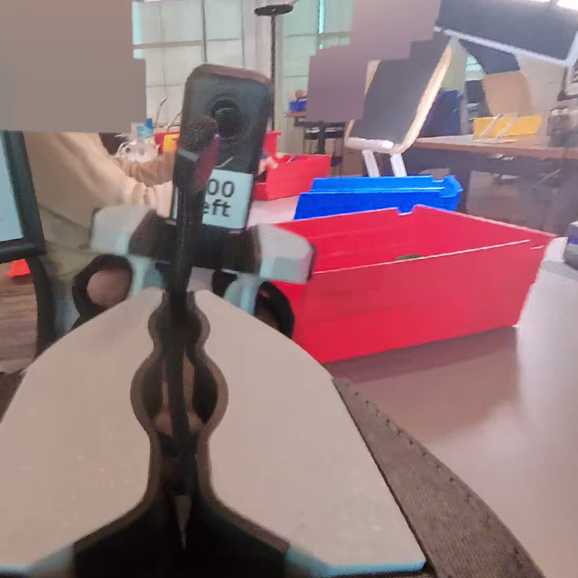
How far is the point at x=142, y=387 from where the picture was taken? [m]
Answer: roughly 0.090m
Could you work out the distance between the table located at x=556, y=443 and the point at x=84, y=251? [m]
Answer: roughly 0.908m
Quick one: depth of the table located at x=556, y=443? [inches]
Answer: roughly 16.7in
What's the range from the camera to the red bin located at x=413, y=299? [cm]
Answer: roughly 54.1cm
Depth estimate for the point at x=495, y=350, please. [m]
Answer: roughly 0.574m
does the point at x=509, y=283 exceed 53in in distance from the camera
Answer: no
